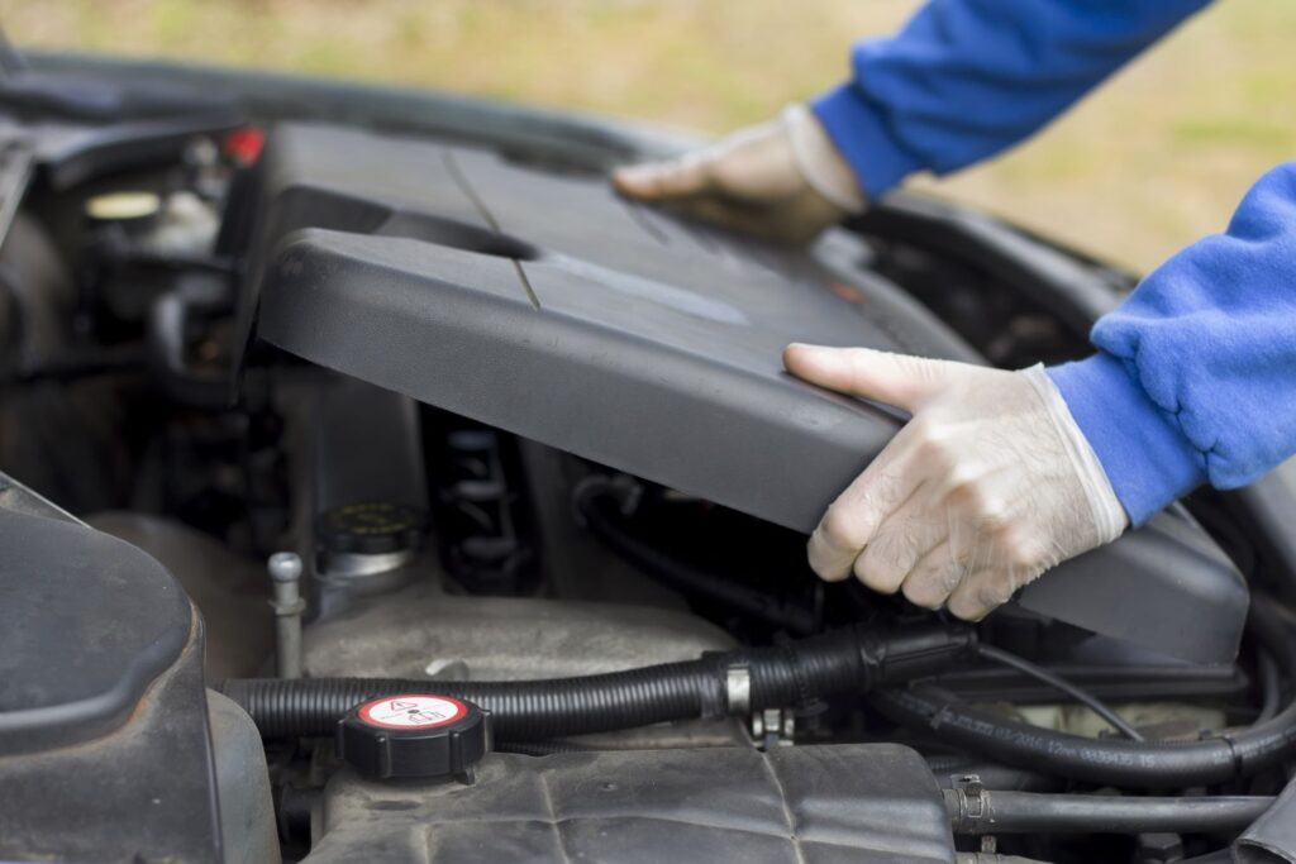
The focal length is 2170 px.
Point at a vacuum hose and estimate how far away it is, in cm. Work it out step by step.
Pixel: (633, 688)
Opposite edges: (249, 714), (970, 652)
Size in pixels = sqrt((970 - 249)^2 + (714 - 652)^2) = 724 px
Physical size: about 35.9 cm
Distance = focal length * physical size / size in pixels = 2170 * 35.9 / 724 = 107.6 cm
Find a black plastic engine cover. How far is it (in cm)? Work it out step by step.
Pixel: (638, 342)
Opposite edges: (265, 195), (1244, 591)
Size in pixels = sqrt((1244 - 265)^2 + (591 - 195)^2) = 1056 px
Physical size: about 51.3 cm
Distance = focal length * physical size / size in pixels = 2170 * 51.3 / 1056 = 105.4 cm
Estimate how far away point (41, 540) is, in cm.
98.1
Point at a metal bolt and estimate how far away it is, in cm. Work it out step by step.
Pixel: (286, 611)
Opposite edges: (284, 552), (289, 677)
Size in pixels = sqrt((289 - 284)^2 + (677 - 552)^2) = 125 px
Physical size: about 6.2 cm
Distance = focal length * physical size / size in pixels = 2170 * 6.2 / 125 = 107.6 cm
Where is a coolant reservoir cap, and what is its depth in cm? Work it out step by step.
Pixel: (414, 736)
Opposite edges: (337, 739), (489, 735)
Size in pixels = sqrt((489 - 337)^2 + (739 - 735)^2) = 152 px
Physical size: about 6.9 cm
Distance = focal length * physical size / size in pixels = 2170 * 6.9 / 152 = 98.5 cm
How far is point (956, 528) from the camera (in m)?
1.05
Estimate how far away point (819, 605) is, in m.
1.19
